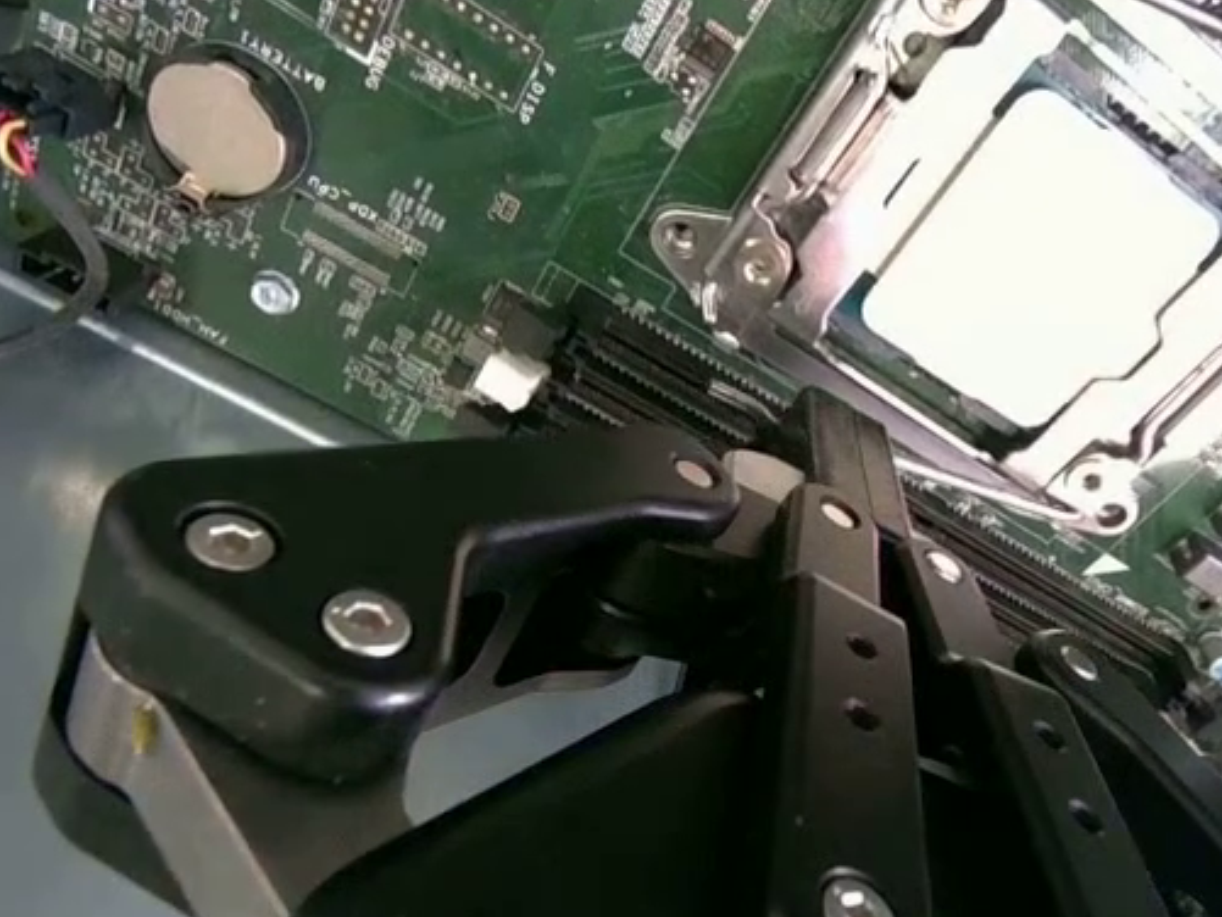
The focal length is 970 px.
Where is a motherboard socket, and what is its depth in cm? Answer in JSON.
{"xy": [784, 206], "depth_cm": 14.5}
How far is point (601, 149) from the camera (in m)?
0.147
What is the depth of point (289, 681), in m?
0.066
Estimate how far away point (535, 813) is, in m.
0.068
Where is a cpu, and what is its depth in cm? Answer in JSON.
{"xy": [1062, 249], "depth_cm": 14.4}
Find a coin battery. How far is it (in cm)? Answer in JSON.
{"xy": [215, 123], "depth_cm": 14.1}
